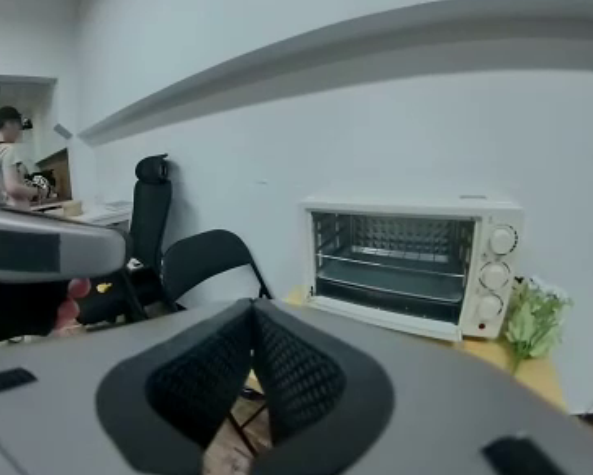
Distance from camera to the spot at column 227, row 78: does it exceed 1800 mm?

Nope

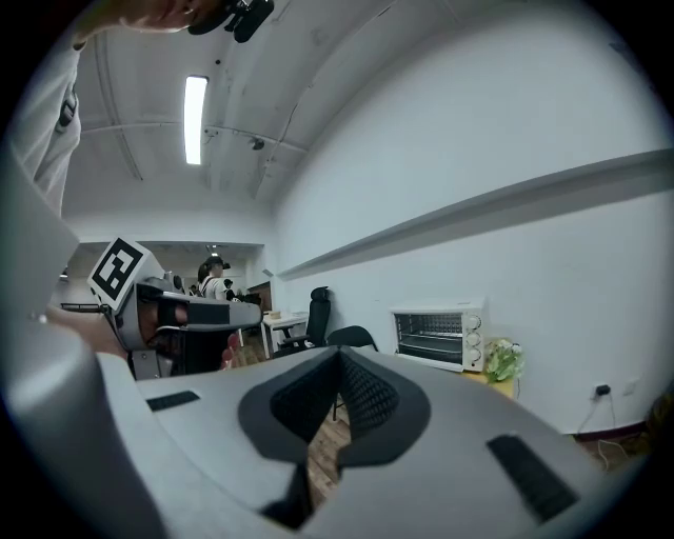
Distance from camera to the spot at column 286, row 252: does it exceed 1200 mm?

Yep

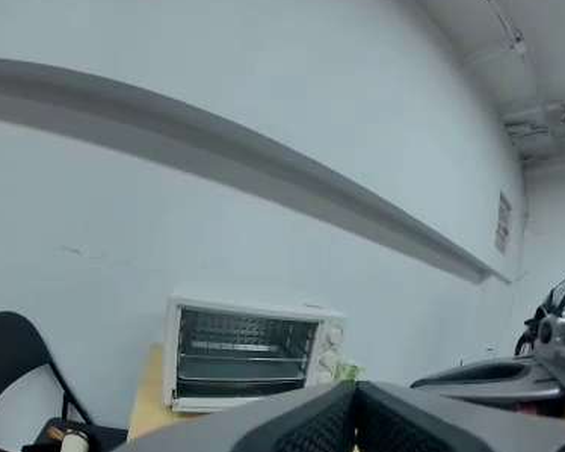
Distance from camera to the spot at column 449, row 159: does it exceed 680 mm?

Yep

